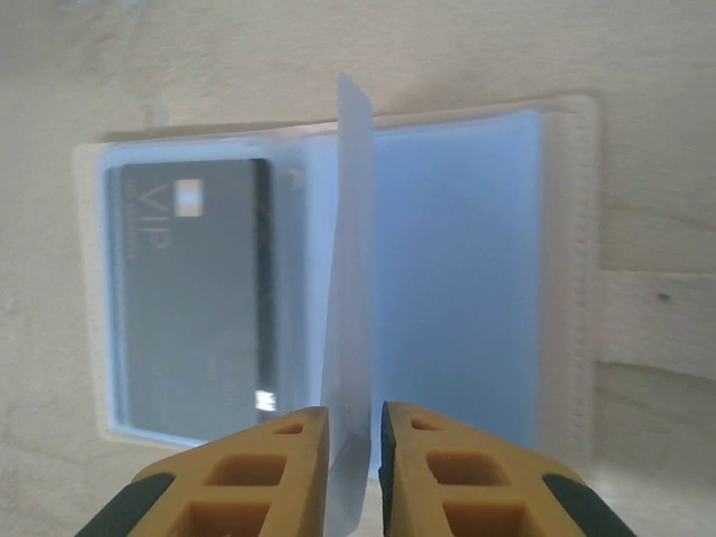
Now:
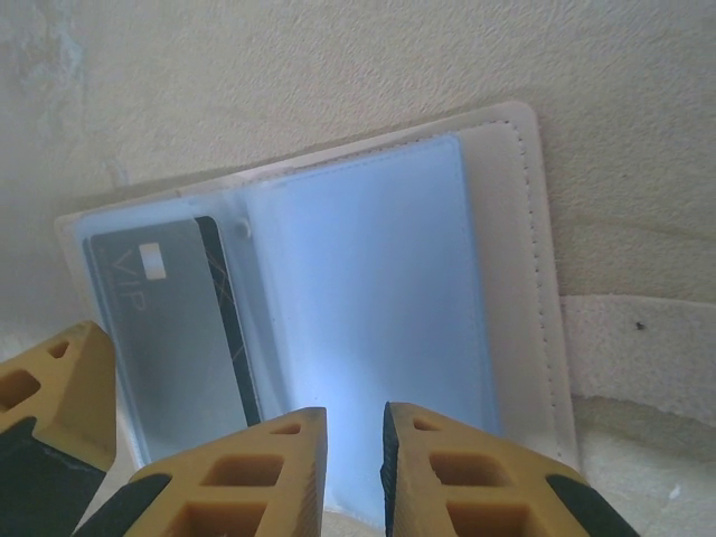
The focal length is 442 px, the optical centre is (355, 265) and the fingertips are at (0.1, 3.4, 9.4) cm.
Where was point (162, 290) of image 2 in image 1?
[191, 229]
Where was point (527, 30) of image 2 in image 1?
[597, 43]
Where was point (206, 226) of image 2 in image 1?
[260, 168]
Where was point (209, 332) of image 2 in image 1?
[236, 276]
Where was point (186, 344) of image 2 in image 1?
[206, 287]
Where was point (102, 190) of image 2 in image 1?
[130, 128]
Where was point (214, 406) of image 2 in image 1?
[223, 355]
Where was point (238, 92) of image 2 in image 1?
[313, 53]
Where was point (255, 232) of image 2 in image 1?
[307, 185]
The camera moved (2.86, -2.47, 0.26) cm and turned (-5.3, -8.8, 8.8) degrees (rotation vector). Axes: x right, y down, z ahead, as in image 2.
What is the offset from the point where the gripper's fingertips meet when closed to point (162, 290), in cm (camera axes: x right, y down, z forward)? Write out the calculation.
In image 1: (191, 229)
Lens distortion: small
Without the rotation = (191, 229) rotated by (5.3, 8.8, -8.8) degrees = (257, 210)
Parallax in x = 257 − 162 = 95 px
Pixels from centre = 257 − 355 = -98 px
Depth = (focal length × move right − pixels from centre × move ahead) ÷ parallax = (442 × 2.86 − (-98) × 0.26) ÷ 95 = (1264.12 − (-25.48)) ÷ 95 = 1289.6 ÷ 95 = 13.6 cm
Right of the camera = (x − centre x) × depth ÷ focal length = (162 − 355) × 13.6 ÷ 442 = -5.9 cm
Down from the camera = (y − centre y) × depth ÷ focal length = (290 − 265) × 13.6 ÷ 442 = 0.8 cm
From the fingertips = (right, down, depth) − fingertips = (-5.9, 0.8, 13.6) − (0.1, 3.4, 9.4) = (-6.0, -2.6, 4.2) cm
Between the fingers? no
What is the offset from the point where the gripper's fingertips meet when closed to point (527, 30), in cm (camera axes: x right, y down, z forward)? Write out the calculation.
In image 1: (597, 43)
Lens distortion: small
Without the rotation = (597, 43) rotated by (5.3, 8.8, -8.8) degrees = (664, -84)
Parallax in x = 664 − 527 = 137 px
Pixels from centre = 664 − 355 = 309 px
Depth = (focal length × move right − pixels from centre × move ahead) ÷ parallax = (442 × 2.86 − 309 × 0.26) ÷ 137 = (1264.12 − 80.34) ÷ 137 = 1183.78 ÷ 137 = 8.6 cm
Right of the camera = (x − centre x) × depth ÷ focal length = (527 − 355) × 8.6 ÷ 442 = 3.3 cm
Down from the camera = (y − centre y) × depth ÷ focal length = (30 − 265) × 8.6 ÷ 442 = -4.6 cm
From the fingertips = (right, down, depth) − fingertips = (3.3, -4.6, 8.6) − (0.1, 3.4, 9.4) = (3.2, -8.0, -0.8) cm
Between the fingers? no
